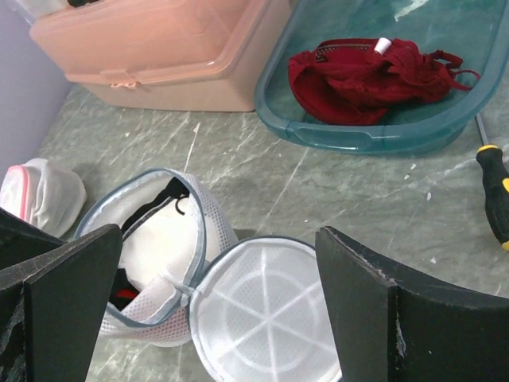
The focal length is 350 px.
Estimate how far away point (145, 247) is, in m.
0.397
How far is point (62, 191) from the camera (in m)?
0.577
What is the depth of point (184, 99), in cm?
56.2
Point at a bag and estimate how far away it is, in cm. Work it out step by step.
Position in the image: (359, 76)
Endpoints: (289, 81), (456, 81)
Size in the image = 456 − 289 = 167 px
Physical size ≈ 17.2 cm
Distance from the camera = focal length × physical size ÷ size in the image = 350 × 17.2 ÷ 167 = 36.0 cm
